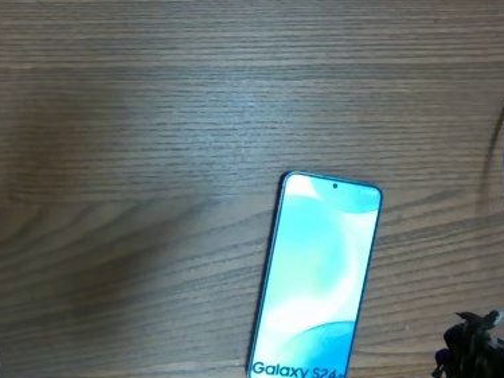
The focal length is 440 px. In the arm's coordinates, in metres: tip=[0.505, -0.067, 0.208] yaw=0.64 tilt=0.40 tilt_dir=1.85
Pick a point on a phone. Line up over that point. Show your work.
Phone: at (329, 206)
Where the gripper would land: (161, 222)
Error right in the image ≈ 0.118 m
Error up in the image ≈ 0.012 m
Image right, in the arm's axes = (cos(yaw), sin(yaw)) = (cos(0.64), sin(0.64)) = (0.802, 0.597)
Image up, in the arm's axes = (-sin(yaw), cos(yaw)) = (-0.597, 0.802)
Move = error right · image right + error up · image up = 0.118 · (0.802, 0.597) + 0.012 · (-0.597, 0.802) = (0.087, 0.080) m
Target = tip + move = (0.505, -0.067) + (0.087, 0.080) = (0.592, 0.013) m
Length of the move = √(0.087² + 0.080²) = 0.118 m
Lined up already (within 0.02 m)? 0.118 ≥ 0.02, so no
